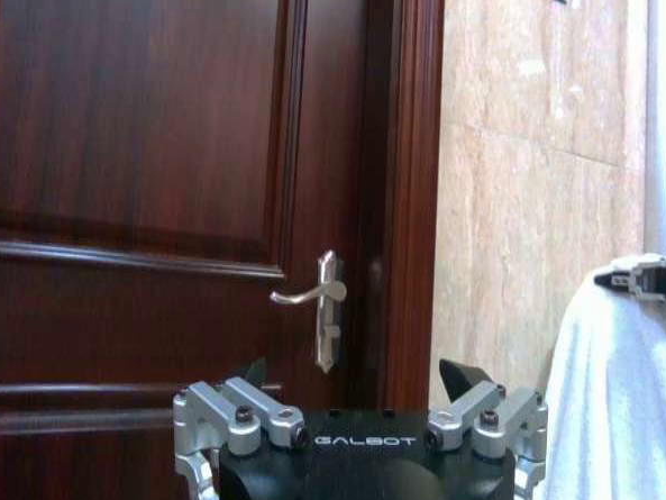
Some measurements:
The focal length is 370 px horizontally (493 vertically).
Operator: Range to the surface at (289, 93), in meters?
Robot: Approx. 0.60 m
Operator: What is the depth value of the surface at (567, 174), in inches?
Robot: Approx. 25 in
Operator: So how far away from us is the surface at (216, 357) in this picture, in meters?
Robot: Approx. 0.54 m
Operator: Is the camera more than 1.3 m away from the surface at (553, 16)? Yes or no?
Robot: No
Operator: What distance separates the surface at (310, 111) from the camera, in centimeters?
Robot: Approx. 61 cm
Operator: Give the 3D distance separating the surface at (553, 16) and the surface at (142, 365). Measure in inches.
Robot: Approx. 32 in
